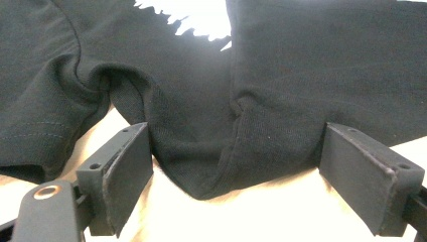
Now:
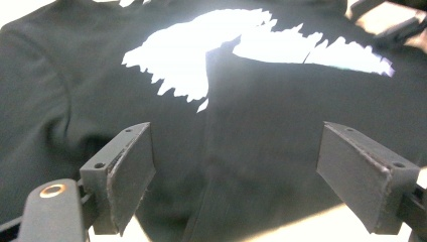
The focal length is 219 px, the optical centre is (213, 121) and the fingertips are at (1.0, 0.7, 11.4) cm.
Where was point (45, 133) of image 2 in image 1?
[54, 71]
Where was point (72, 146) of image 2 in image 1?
[83, 84]
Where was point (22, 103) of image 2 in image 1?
[31, 49]
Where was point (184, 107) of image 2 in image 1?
[206, 46]
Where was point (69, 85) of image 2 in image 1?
[79, 28]
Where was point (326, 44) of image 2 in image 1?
out of view
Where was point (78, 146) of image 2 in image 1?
[90, 84]
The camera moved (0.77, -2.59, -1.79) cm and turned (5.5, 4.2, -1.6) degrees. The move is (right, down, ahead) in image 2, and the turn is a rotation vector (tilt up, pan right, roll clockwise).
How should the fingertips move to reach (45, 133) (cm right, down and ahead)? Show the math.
Same point in image 1: (54, 71)
Lens distortion: small
Corrected for the turn = (54, 71) rotated by (-5.5, -4.2, 1.6) degrees = (33, 86)
Disparity in y = 86 − 133 = -47 px
Pixels from centre = 86 − 121 = -35 px
Depth = (focal length × move down − pixels from centre × move ahead) / disparity = (219 × (-2.59) − (-35) × (-1.79)) / (-47) = (-567.21 − 62.65) / (-47) = -629.86 / (-47) = 13.4 cm
Right of the camera = (x − centre x) × depth / focal length = (45 − 213) × 13.4 / 219 = -10.3 cm
Down from the camera = (y − centre y) × depth / focal length = (133 − 121) × 13.4 / 219 = 0.7 cm
From the fingertips = (right, down, depth) − fingertips = (-10.3, 0.7, 13.4) − (1.0, 0.7, 11.4) = (-11.3, 0.0, 2.0) cm
Between the fingers? no
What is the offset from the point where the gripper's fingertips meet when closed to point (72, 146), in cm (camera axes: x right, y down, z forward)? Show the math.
Same point in image 1: (83, 84)
Lens distortion: small
Corrected for the turn = (83, 84) rotated by (-5.5, -4.2, 1.6) degrees = (63, 100)
Disparity in y = 100 − 146 = -46 px
Pixels from centre = 100 − 121 = -21 px
Depth = (focal length × move down − pixels from centre × move ahead) / disparity = (219 × (-2.59) − (-21) × (-1.79)) / (-46) = (-567.21 − 37.59) / (-46) = -604.8 / (-46) = 13.1 cm
Right of the camera = (x − centre x) × depth / focal length = (72 − 213) × 13.1 / 219 = -8.4 cm
Down from the camera = (y − centre y) × depth / focal length = (146 − 121) × 13.1 / 219 = 1.5 cm
From the fingertips = (right, down, depth) − fingertips = (-8.4, 1.5, 13.1) − (1.0, 0.7, 11.4) = (-9.4, 0.8, 1.7) cm
Between the fingers? no
